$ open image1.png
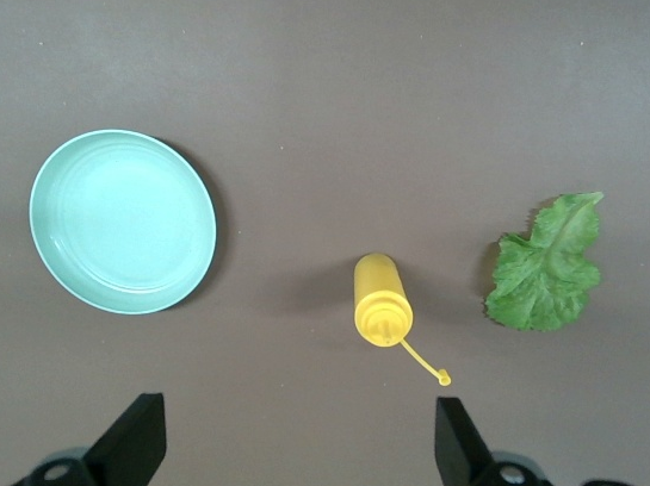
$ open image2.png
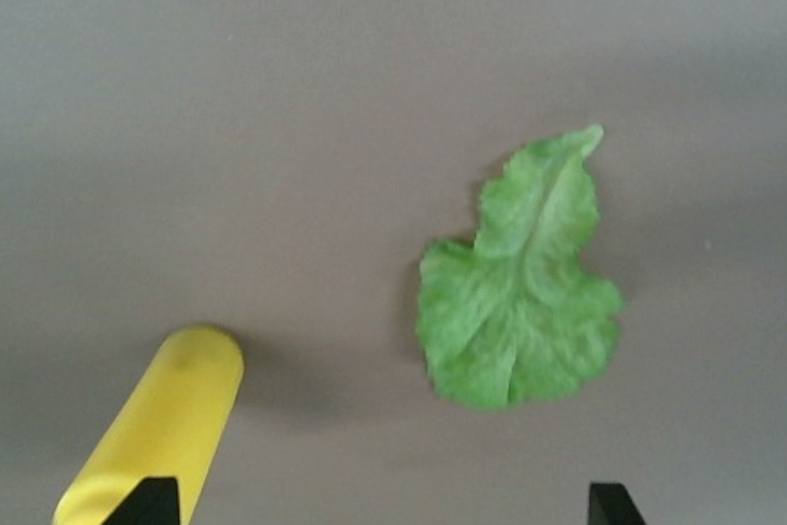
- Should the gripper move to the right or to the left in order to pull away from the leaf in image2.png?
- left
